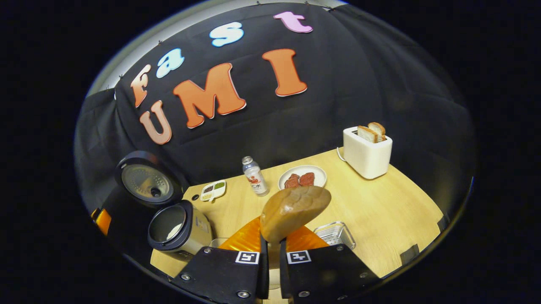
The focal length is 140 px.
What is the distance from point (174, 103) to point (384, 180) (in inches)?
43.93

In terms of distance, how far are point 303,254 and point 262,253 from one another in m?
0.028

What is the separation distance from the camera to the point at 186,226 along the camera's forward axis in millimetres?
266

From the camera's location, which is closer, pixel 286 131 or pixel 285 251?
pixel 285 251

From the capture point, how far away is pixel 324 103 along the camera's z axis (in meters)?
0.634

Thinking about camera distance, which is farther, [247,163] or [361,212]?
[247,163]

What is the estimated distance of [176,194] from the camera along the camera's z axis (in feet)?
1.175

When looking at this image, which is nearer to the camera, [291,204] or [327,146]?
[291,204]

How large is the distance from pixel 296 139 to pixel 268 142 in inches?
6.06

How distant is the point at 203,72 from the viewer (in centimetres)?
52.0

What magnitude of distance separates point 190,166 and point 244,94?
60.4 centimetres

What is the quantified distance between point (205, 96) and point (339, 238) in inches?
33.78

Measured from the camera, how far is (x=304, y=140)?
0.733 meters

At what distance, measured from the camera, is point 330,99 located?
0.623m

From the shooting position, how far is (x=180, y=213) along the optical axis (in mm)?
341

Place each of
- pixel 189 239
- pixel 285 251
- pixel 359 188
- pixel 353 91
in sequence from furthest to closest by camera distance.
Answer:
pixel 353 91 > pixel 359 188 > pixel 189 239 > pixel 285 251

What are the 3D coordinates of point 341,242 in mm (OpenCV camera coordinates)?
(182, 256, 239)

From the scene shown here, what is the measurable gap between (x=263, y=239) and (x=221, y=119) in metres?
0.689

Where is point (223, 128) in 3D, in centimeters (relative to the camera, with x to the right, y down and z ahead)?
(-25.5, -15.6, 68.5)

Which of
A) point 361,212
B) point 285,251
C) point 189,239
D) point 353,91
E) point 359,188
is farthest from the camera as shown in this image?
point 353,91

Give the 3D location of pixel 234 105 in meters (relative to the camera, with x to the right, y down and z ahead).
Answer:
(-0.185, -0.283, 0.628)

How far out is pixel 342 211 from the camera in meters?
0.354

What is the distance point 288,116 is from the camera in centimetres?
67.0
